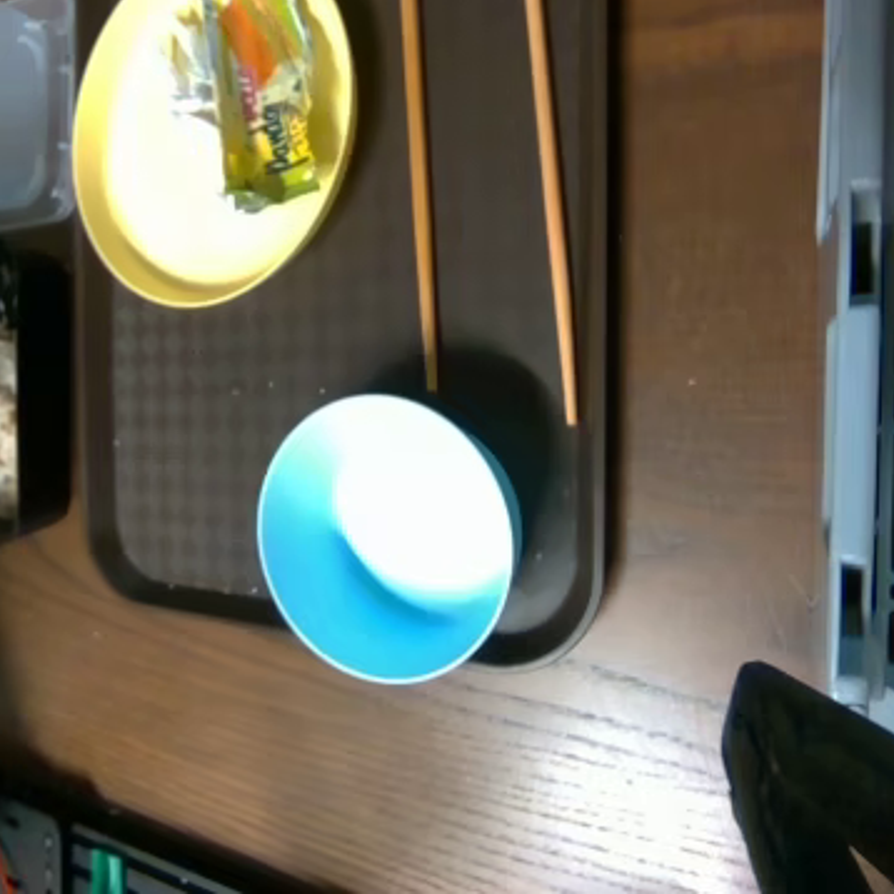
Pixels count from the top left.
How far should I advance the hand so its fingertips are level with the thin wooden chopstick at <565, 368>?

roughly 24.5 centimetres

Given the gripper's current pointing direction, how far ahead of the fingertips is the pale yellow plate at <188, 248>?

roughly 37.0 centimetres

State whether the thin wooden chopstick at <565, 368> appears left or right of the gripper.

right

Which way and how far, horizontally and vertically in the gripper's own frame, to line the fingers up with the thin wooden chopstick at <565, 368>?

9.1 centimetres to the right and 4.0 centimetres down

